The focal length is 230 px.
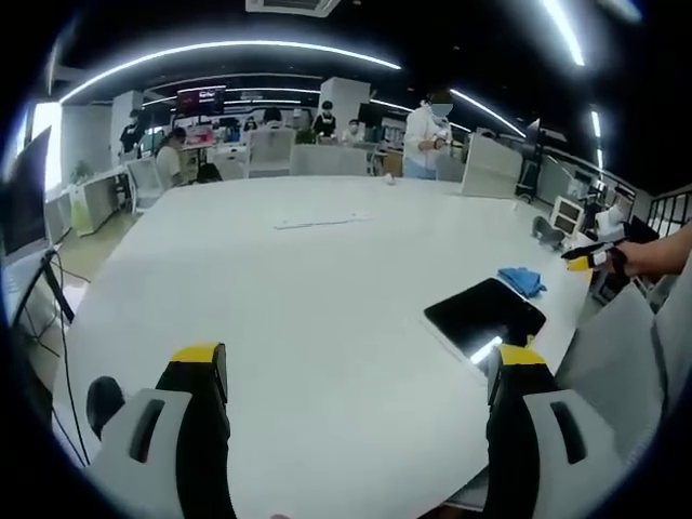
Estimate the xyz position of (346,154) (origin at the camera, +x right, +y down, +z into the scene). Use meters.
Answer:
(-0.045, -0.641, 1.298)

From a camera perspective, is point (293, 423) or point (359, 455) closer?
point (359, 455)

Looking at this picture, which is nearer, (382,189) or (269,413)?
(269,413)

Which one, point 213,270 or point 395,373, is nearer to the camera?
point 395,373

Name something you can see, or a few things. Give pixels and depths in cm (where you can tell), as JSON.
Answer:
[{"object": "cloth", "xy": [521, 281], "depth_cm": 42.9}, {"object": "mirror", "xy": [486, 318]}]

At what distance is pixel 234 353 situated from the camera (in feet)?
0.793

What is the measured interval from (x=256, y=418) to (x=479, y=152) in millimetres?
1517

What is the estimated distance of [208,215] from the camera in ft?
2.093

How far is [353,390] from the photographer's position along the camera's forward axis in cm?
22.3

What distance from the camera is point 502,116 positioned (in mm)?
3204

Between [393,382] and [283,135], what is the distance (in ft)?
4.737

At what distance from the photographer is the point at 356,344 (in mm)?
283

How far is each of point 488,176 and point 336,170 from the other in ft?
3.268

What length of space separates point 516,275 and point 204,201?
1092mm

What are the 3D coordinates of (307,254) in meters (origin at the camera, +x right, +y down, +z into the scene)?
(-0.097, -0.010, 0.476)

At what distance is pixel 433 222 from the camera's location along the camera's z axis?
76.3 cm

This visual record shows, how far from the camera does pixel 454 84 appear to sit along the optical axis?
9.661ft

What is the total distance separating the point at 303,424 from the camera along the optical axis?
0.180 m
